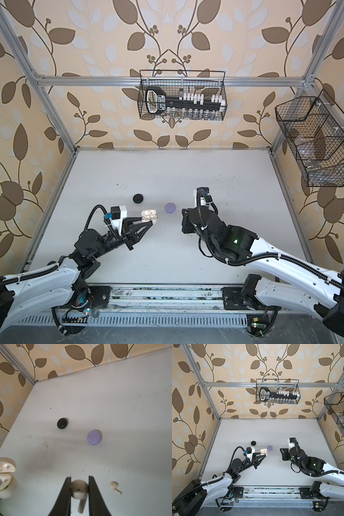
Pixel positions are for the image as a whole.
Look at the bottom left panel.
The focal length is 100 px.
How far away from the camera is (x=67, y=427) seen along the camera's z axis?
414 mm

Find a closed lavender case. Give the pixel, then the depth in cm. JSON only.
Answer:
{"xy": [94, 436], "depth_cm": 33.4}

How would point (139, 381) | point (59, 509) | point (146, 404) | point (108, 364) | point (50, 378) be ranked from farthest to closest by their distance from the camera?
point (50, 378) > point (108, 364) > point (139, 381) > point (146, 404) > point (59, 509)

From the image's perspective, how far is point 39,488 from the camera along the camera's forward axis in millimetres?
340

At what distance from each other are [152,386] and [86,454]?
0.33m

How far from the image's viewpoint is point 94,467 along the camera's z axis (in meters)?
0.31

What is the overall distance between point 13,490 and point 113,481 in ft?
0.77

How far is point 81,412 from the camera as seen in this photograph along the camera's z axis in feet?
1.39

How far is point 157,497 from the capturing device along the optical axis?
23.5 centimetres

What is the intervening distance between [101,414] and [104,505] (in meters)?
0.34

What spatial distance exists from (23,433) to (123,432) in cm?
49.2

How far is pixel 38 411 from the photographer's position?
541 mm

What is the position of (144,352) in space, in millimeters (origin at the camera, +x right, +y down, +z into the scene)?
(271, -336, 460)

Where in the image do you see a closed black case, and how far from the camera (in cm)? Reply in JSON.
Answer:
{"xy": [62, 423], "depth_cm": 41.3}

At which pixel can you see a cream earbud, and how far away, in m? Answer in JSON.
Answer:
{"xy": [79, 489], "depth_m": 0.079}

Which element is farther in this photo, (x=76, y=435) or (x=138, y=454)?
(x=76, y=435)

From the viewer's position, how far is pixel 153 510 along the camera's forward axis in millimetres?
227

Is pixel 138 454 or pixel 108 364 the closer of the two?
pixel 138 454

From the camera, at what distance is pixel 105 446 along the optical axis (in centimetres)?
32.4

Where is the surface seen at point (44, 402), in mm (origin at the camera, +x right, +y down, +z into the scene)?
(-248, -154, 557)
